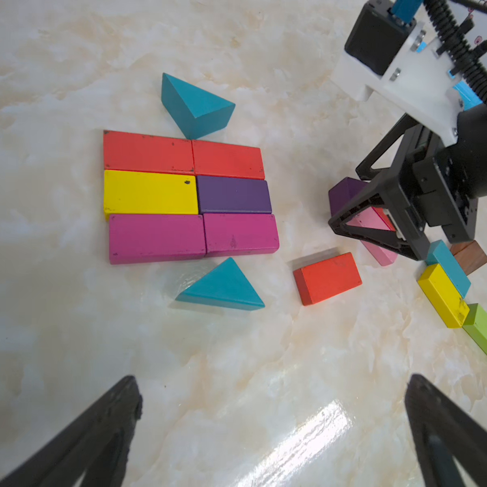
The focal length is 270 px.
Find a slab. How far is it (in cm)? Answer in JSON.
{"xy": [225, 195], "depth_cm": 21.7}
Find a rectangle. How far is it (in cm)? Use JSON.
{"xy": [144, 237], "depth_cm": 18.0}
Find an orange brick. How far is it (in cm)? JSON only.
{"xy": [323, 279], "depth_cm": 23.3}
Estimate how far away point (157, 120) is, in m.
0.23
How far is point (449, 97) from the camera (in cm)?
17.1
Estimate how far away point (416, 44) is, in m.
0.15
